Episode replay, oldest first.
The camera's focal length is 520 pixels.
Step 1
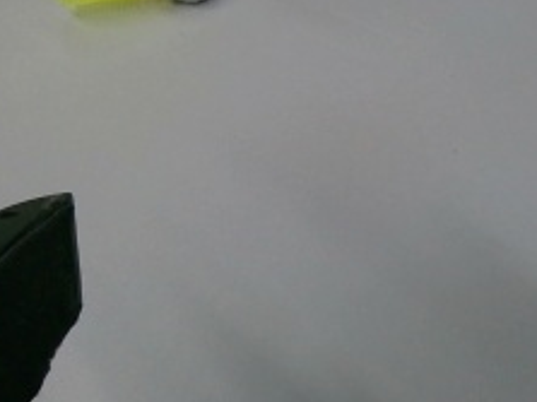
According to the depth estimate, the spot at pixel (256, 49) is 9.9 in from the camera.
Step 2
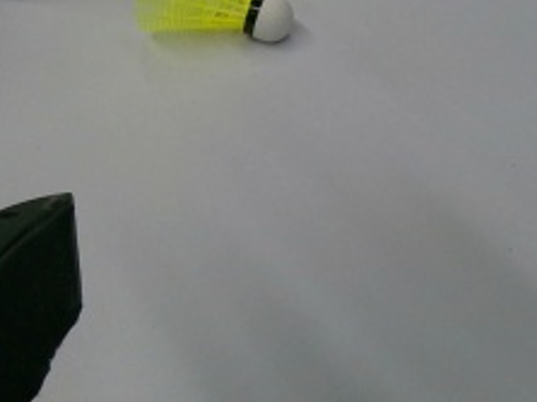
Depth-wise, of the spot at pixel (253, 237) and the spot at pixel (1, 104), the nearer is the spot at pixel (253, 237).
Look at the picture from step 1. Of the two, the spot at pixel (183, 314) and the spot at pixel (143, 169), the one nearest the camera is the spot at pixel (183, 314).
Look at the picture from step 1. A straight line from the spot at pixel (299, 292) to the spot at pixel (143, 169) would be 3.4 in long.
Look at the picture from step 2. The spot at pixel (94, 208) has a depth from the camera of 9.4 in.
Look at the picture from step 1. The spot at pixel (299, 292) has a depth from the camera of 6.7 in.
